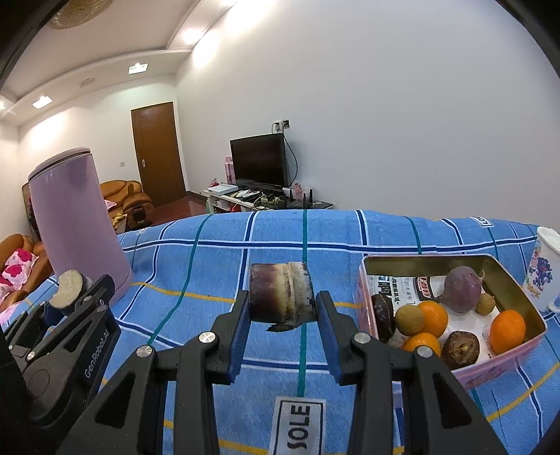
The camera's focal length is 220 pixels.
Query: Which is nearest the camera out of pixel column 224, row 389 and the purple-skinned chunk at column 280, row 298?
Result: purple-skinned chunk at column 280, row 298
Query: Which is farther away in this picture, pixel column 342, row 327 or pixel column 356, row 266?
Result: pixel column 356, row 266
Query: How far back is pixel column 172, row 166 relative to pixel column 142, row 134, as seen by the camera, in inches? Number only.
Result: 24.8
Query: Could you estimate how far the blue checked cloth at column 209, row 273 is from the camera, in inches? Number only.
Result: 10.9
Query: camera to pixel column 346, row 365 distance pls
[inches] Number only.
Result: 2.5
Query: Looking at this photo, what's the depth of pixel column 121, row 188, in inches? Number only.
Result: 110.8
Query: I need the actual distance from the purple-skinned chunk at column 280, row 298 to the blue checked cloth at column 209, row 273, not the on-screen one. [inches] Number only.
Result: 7.7
